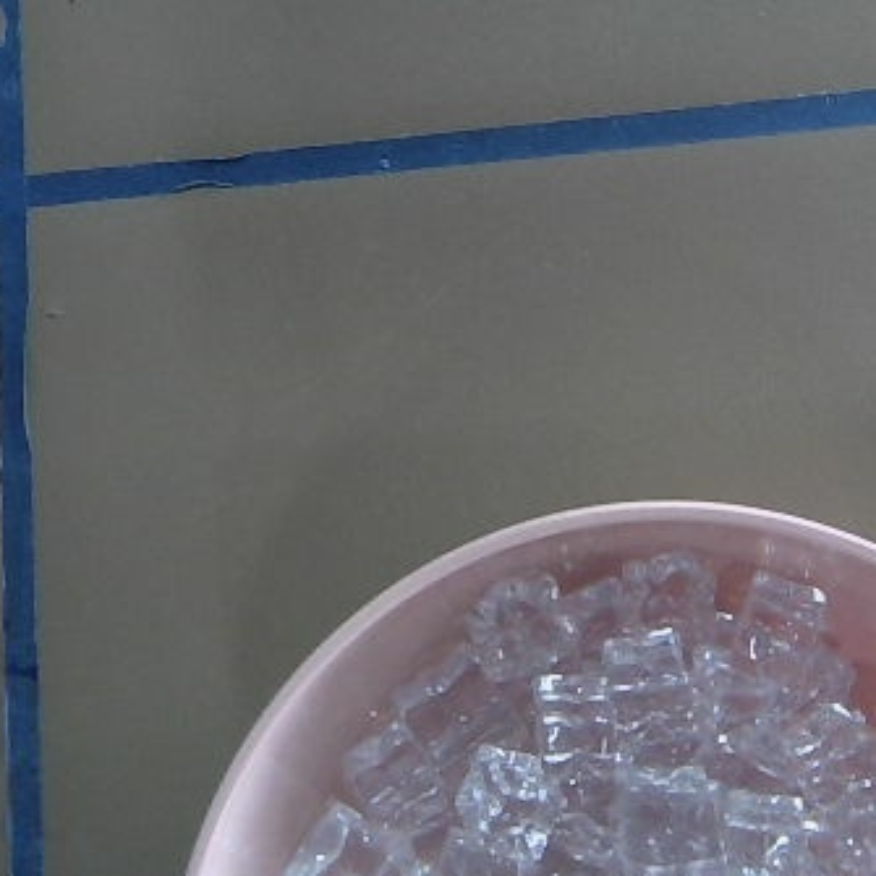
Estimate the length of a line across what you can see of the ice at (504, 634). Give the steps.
True size ≈ 2.3 cm
Edge pixels: (471, 648), (558, 612)
Apparent size = √((558 − 471)² + (648 − 612)²) = 94 px
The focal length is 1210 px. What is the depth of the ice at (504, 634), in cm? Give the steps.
Distance from the camera = focal length × true size / apparent size = 1210 × 2.3 / 94 = 29.6 cm
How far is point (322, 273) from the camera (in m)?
0.354
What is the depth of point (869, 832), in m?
0.281
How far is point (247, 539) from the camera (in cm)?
34.7
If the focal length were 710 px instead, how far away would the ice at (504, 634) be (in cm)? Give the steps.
Distance from the camera = focal length × true size / apparent size = 710 × 2.3 / 94 = 17.4 cm
